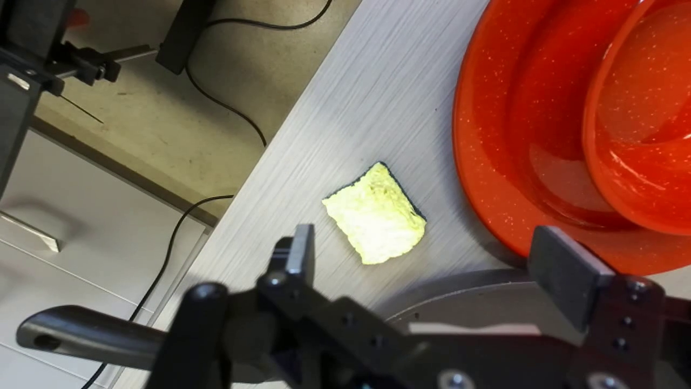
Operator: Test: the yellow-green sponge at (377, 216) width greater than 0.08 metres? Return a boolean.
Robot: False
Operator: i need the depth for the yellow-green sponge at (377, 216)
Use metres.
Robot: About 0.280 metres
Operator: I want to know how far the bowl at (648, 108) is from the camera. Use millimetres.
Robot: About 258 millimetres
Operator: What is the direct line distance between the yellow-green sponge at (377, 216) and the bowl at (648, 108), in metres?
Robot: About 0.190 metres
